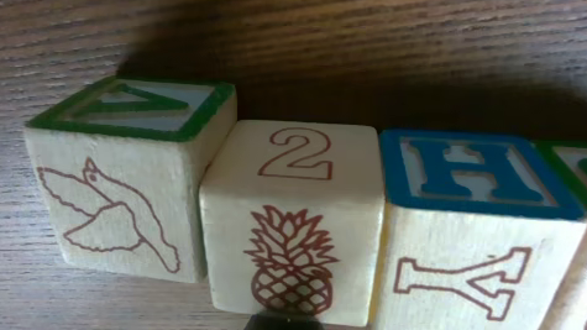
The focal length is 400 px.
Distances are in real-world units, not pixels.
Quick check: how far is the point at (x=334, y=124) from the point at (x=152, y=184)? ~42 mm
how far between the point at (x=399, y=100) and the point at (x=440, y=167) ~20 mm
From this vantage point, how far off is the point at (x=283, y=27)? ~81 mm
Give me the range from the camera to the point at (x=152, y=184). ~68 mm
Using depth, how far is the point at (x=283, y=27) from the point at (x=583, y=281)? ~69 mm
How far does the point at (x=334, y=124) lie from the point of view of this shot? ~90 mm
Of the point at (x=399, y=100) and the point at (x=583, y=281), which sits deeper in the scene? The point at (x=399, y=100)
Need depth of the point at (x=440, y=167) from the camera. ~72 mm
